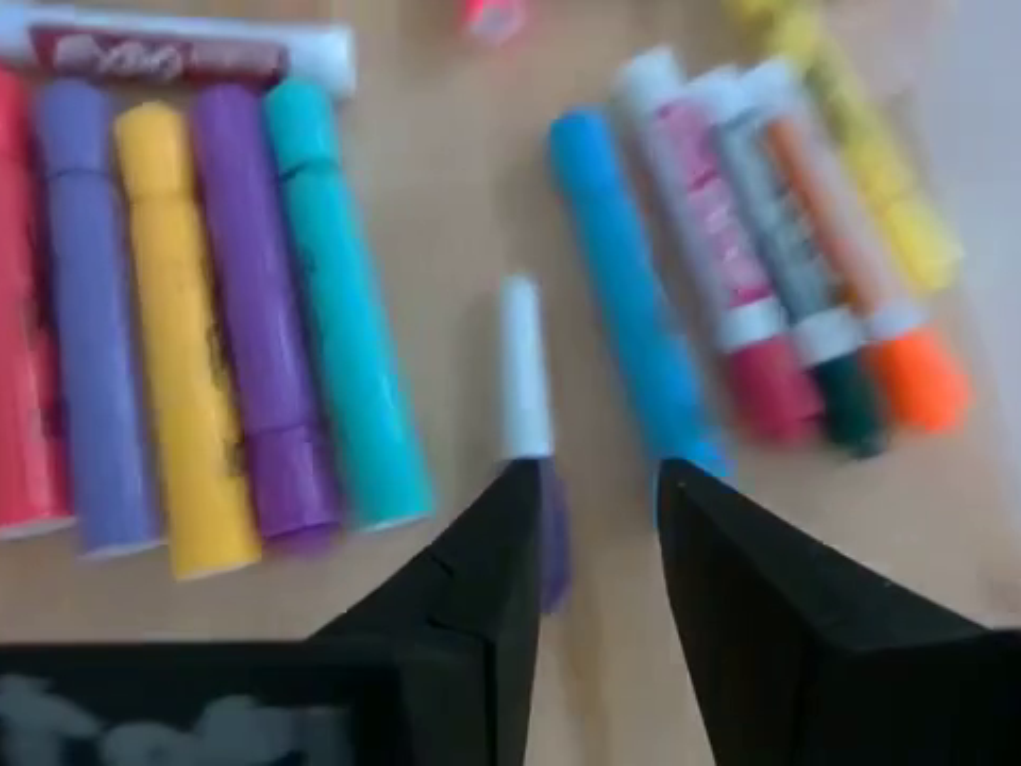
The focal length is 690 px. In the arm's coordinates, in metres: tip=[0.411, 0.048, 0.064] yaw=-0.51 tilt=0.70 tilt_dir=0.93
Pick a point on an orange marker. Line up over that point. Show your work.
Orange marker: pixel (926, 390)
Spot straight below the gripper: (559, 547)
Error right in the picture ≈ 0.098 m
Error up in the picture ≈ 0.041 m
Picture right, in the arm's axes = (cos(yaw), sin(yaw)) = (cos(-0.51), sin(-0.51)) = (0.873, -0.488)
Picture up, in the arm's axes = (-sin(yaw), cos(yaw)) = (0.488, 0.873)
Move = error right · picture right + error up · picture up = 0.098 · (0.873, -0.488) + 0.041 · (0.488, 0.873) = (0.106, -0.012) m
New position = tip + move = (0.411, 0.048) + (0.106, -0.012) = (0.517, 0.036) m
Length of the move = √(0.106² + (-0.012)²) = 0.107 m
Lined up to begin with (within 0.02 m)? 0.107 ≥ 0.02, so no
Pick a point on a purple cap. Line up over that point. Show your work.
Purple cap: pixel (71, 107)
Spot straight below the gripper: (559, 547)
Error right in the picture ≈ -0.127 m
Error up in the picture ≈ 0.102 m
Picture right, in the arm's axes = (cos(yaw), sin(yaw)) = (cos(-0.51), sin(-0.51)) = (0.873, -0.488)
Picture up, in the arm's axes = (-sin(yaw), cos(yaw)) = (0.488, 0.873)
Move = error right · picture right + error up · picture up = -0.127 · (0.873, -0.488) + 0.102 · (0.488, 0.873) = (-0.061, 0.151) m
New position = tip + move = (0.411, 0.048) + (-0.061, 0.151) = (0.350, 0.199) m
Length of the move = √((-0.061)² + 0.151²) = 0.163 m
Lined up to begin with (within 0.02 m)? 0.163 ≥ 0.02, so no
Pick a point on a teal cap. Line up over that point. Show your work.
Teal cap: pixel (303, 128)
Spot straight below the gripper: (559, 547)
Error right in the picture ≈ -0.070 m
Error up in the picture ≈ 0.103 m
Picture right, in the arm's axes = (cos(yaw), sin(yaw)) = (cos(-0.51), sin(-0.51)) = (0.873, -0.488)
Picture up, in the arm's axes = (-sin(yaw), cos(yaw)) = (0.488, 0.873)
Move = error right · picture right + error up · picture up = -0.070 · (0.873, -0.488) + 0.103 · (0.488, 0.873) = (-0.011, 0.124) m
New position = tip + move = (0.411, 0.048) + (-0.011, 0.124) = (0.400, 0.172) m
Length of the move = √((-0.011)² + 0.124²) = 0.124 m
Lined up to begin with (within 0.02 m)? 0.124 ≥ 0.02, so no
